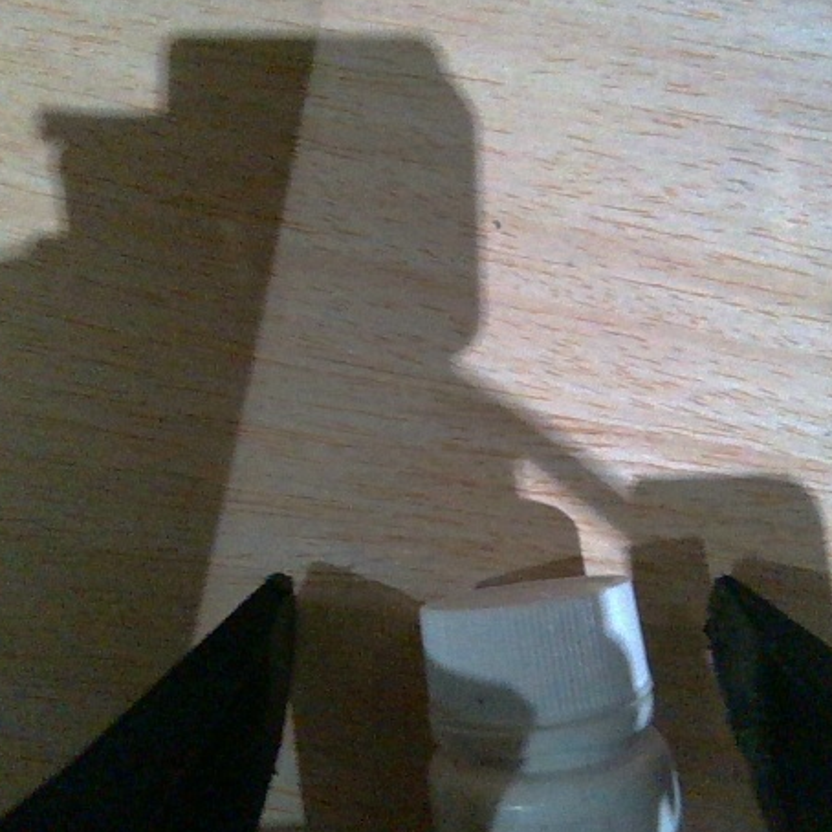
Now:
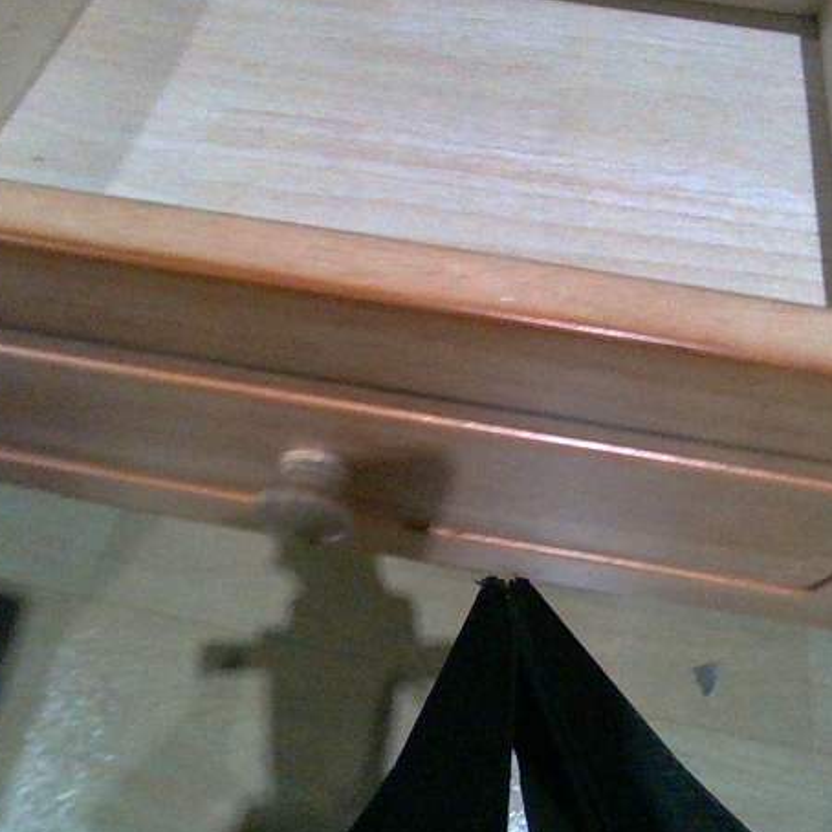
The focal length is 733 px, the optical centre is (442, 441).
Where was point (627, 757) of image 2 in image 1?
on the gripper
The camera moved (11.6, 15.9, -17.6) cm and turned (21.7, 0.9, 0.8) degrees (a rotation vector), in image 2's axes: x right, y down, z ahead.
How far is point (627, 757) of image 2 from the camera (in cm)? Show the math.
In image 1: it moves with the camera, so can't triangulate
Depth ≈ 6.7 cm
